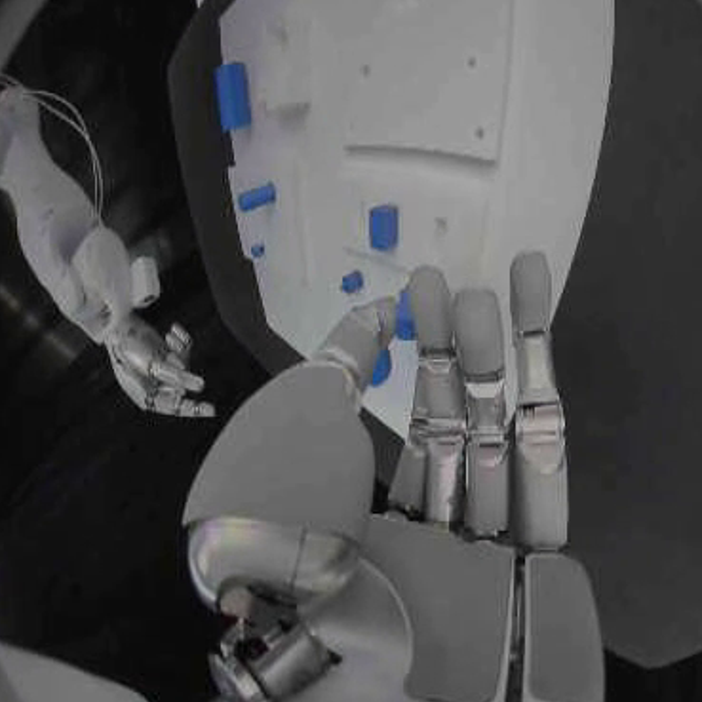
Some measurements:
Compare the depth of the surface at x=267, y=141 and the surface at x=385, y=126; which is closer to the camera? the surface at x=385, y=126
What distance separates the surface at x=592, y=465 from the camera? approx. 5.2 inches
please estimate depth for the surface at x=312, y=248 approx. 9.8 inches
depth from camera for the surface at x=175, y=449 approx. 31.9 inches
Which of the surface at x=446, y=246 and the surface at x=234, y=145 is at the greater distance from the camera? the surface at x=234, y=145
